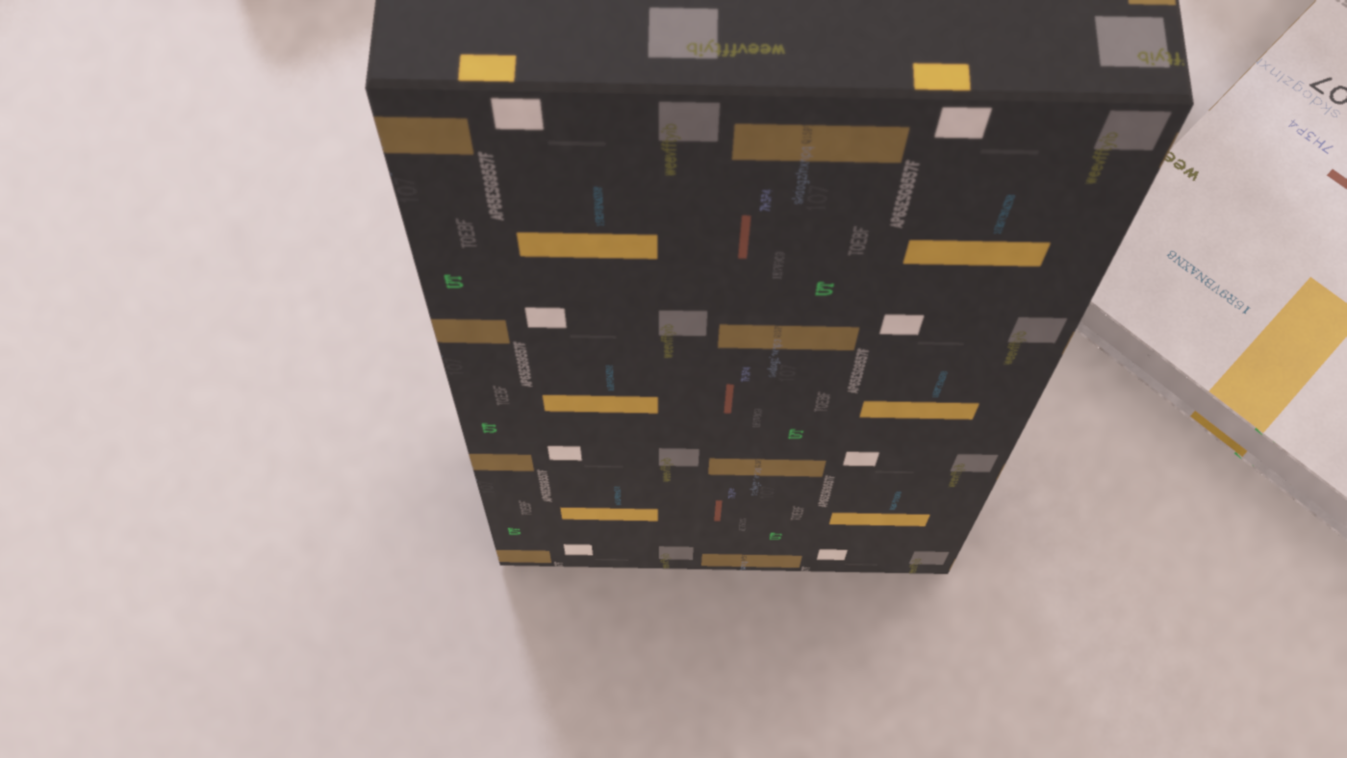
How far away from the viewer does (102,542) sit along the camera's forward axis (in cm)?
34.0

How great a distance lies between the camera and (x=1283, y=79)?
0.38m

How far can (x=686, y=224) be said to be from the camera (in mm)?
209

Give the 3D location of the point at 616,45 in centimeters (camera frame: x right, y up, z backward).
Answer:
(-0.7, 3.8, -18.4)

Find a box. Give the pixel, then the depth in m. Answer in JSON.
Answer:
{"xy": [761, 255], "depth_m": 0.216}

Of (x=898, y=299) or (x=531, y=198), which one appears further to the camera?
(x=898, y=299)

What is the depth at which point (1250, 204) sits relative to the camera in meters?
0.36

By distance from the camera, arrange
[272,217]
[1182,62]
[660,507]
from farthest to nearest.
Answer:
[272,217] → [660,507] → [1182,62]

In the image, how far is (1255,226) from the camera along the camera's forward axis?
35.8 cm

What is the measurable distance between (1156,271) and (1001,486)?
0.06m

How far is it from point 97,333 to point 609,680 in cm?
14.1

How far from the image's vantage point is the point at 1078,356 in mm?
360

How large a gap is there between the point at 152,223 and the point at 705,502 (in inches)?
6.20

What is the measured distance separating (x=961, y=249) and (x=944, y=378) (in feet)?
0.13

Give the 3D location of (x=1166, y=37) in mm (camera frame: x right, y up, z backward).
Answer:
(57, 39, -185)

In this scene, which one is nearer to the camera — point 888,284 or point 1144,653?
point 888,284

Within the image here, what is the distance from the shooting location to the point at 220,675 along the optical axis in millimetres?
328

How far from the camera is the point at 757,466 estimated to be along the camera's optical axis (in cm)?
28.4
